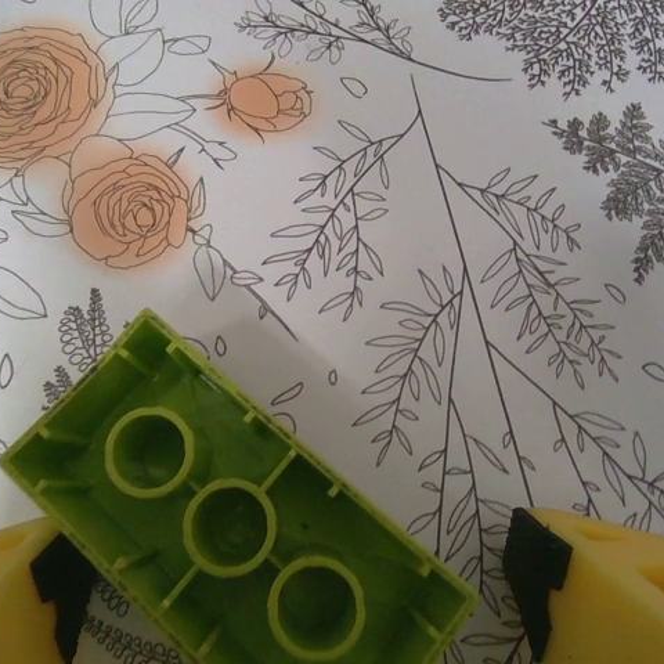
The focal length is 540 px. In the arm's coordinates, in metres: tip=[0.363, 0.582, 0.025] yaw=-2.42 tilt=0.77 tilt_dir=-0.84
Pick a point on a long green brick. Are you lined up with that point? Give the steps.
Long green brick: at (241, 518)
Going straight down, the gripper lands at: (300, 537)
Gap right in the picture ~ -0.009 m
Gap up in the picture ~ 0.004 m
Picture right, in the arm's axes = (cos(yaw), sin(yaw)) = (cos(-2.42), sin(-2.42)) = (-0.751, -0.661)
Picture up, in the arm's axes = (-sin(yaw), cos(yaw)) = (0.661, -0.751)
Move = gap right * picture right + gap up * picture up = -0.009 * (-0.751, -0.661) + 0.004 * (0.661, -0.751) = (0.009, 0.003) m
Goal = tip + move = (0.363, 0.582) + (0.009, 0.003) = (0.372, 0.585) m
Distance to move = sqrt(0.009**2 + 0.003**2) = 0.009 m
Lined up (within 0.02 m)? 0.009 < 0.02, so yes
